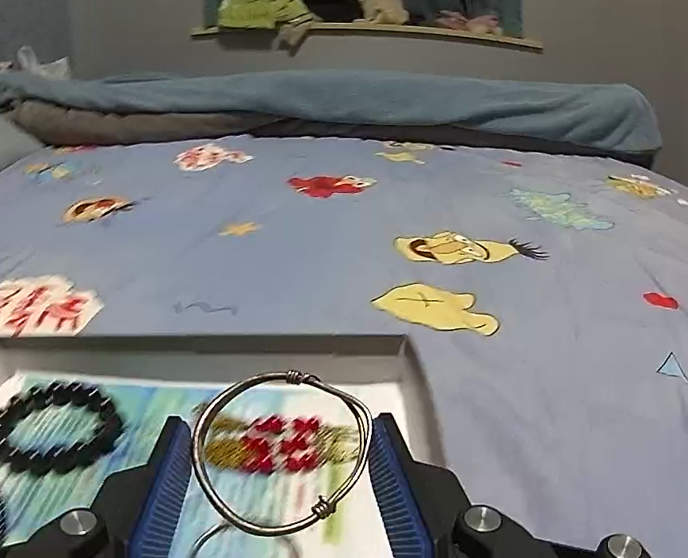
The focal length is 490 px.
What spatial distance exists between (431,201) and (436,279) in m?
0.248

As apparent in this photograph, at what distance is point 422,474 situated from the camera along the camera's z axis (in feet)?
0.309

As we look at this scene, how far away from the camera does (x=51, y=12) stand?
1.750m

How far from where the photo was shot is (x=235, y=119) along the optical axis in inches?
42.02

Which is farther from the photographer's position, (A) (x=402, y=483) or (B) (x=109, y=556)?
(A) (x=402, y=483)

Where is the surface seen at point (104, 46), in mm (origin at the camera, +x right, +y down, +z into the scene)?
(-1145, -1193, 2021)

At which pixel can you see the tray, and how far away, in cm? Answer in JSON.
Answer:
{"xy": [407, 354], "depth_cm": 27.6}

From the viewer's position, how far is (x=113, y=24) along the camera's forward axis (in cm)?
197.5

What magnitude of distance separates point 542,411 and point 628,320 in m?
0.165

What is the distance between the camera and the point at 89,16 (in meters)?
1.945

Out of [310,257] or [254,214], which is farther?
[254,214]

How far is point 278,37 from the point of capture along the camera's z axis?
203.9cm

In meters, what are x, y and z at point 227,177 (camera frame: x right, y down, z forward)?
(-0.184, -0.166, 0.761)

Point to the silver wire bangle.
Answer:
[281,453]

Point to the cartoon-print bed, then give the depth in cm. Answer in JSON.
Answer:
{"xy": [281, 243], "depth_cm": 51.3}

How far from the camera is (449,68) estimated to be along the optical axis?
2.078 m

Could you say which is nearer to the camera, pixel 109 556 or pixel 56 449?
pixel 109 556

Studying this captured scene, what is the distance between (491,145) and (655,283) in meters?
0.685

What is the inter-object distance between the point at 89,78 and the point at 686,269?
254.0 centimetres

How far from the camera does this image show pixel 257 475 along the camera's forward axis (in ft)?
0.743
